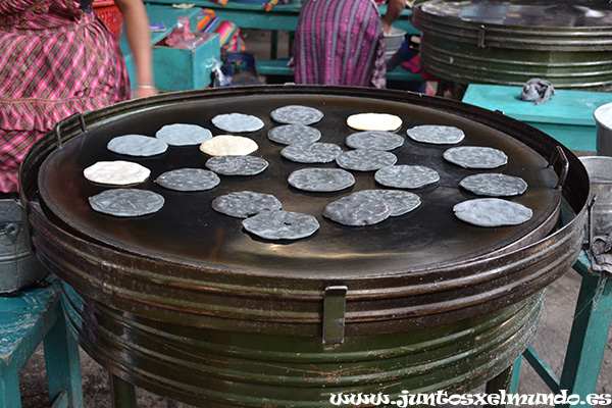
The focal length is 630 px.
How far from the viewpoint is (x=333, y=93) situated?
245cm

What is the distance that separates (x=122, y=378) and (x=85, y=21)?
1.47 metres

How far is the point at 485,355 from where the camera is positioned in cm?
142

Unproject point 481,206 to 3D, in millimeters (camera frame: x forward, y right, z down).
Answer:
(1541, 428, 6)

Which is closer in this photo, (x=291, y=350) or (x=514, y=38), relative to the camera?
(x=291, y=350)

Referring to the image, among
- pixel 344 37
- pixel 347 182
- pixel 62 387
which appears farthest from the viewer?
pixel 344 37

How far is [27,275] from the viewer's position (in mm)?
1835

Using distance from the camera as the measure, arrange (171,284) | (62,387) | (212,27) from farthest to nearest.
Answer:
(212,27) → (62,387) → (171,284)

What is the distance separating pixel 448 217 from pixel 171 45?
11.0ft

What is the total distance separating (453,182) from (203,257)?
75cm

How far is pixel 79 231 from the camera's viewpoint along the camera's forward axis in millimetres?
1385

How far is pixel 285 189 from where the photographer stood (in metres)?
1.68

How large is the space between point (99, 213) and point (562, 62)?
2934mm

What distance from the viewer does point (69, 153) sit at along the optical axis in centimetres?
182

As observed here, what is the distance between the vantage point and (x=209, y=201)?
159 centimetres

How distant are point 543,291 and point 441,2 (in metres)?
3.48

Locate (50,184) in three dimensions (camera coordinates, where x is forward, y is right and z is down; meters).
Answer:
(1.62, -0.65, -0.05)

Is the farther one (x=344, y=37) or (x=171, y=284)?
(x=344, y=37)

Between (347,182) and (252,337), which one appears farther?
(347,182)

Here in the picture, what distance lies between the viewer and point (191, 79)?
425cm

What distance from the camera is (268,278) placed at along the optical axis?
3.77 ft

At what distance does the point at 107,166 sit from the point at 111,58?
0.89 meters

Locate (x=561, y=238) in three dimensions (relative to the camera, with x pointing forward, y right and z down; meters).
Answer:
(1.34, 0.54, 0.07)
